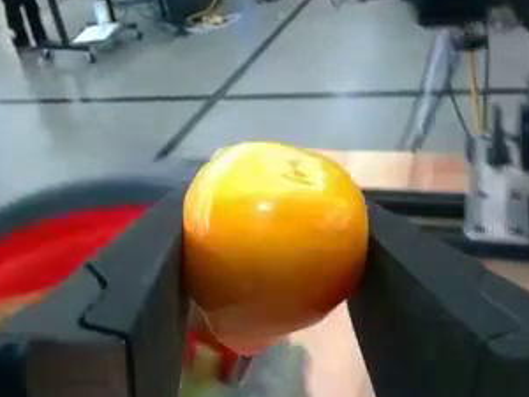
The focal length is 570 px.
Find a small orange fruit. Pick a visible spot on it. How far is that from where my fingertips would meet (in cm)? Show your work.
Where the fingertips would meet: pixel (267, 217), depth ~ 11.0 cm
Small orange fruit: pixel (274, 203), depth ~ 8.5 cm
Forward = object depth - fingertip depth = 8.5 - 11.0 = -2.5 cm
Right of the fingertips ~ -0.1 cm
Down from the fingertips ~ -0.6 cm
Total distance = sqrt(forward**2 + right**2 + down**2) = sqrt((-2.5)**2 + (-0.1)**2 + (-0.6)**2) = 2.6 cm
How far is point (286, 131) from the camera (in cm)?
264.0
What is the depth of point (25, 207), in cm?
30.7
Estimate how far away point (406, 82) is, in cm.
284.7
